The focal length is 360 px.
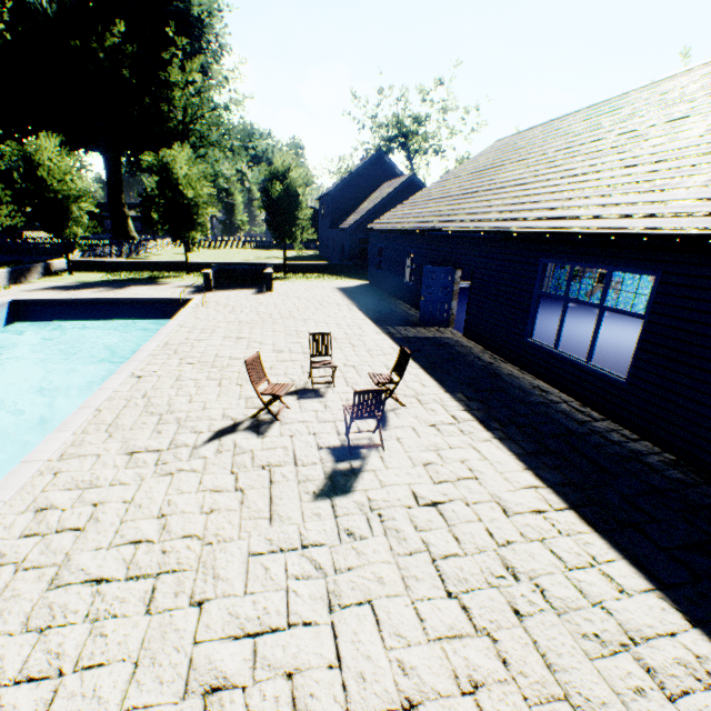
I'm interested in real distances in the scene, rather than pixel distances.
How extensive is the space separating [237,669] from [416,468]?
323 centimetres

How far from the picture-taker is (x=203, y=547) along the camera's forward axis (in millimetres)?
3926

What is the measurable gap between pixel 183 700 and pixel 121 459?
3.62m

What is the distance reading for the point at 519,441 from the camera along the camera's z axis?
6145mm

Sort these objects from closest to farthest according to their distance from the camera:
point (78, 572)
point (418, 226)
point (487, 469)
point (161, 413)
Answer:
point (78, 572), point (487, 469), point (161, 413), point (418, 226)

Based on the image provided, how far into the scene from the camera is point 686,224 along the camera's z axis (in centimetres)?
545

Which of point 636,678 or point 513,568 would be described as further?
point 513,568

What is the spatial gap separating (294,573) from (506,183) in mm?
13135

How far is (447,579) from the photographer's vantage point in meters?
3.66

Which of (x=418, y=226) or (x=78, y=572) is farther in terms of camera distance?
(x=418, y=226)

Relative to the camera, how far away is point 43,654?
290 centimetres

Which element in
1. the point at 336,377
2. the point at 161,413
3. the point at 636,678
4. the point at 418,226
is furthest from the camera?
the point at 418,226

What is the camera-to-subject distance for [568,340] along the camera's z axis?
12234 mm

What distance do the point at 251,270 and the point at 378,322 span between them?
11.5m

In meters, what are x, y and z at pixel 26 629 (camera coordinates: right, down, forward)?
(-2.85, 2.37, 3.08)

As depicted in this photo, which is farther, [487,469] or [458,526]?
[487,469]

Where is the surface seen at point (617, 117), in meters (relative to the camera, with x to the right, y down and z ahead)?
(7.65, -6.97, 10.40)

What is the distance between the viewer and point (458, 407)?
23.9ft

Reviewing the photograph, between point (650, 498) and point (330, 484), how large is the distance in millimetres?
4422

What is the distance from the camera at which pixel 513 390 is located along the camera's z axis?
26.8ft

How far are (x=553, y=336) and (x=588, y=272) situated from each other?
29.2 feet

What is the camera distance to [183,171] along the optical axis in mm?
22250

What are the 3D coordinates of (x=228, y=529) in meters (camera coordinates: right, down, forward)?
(-1.49, 2.04, 4.16)
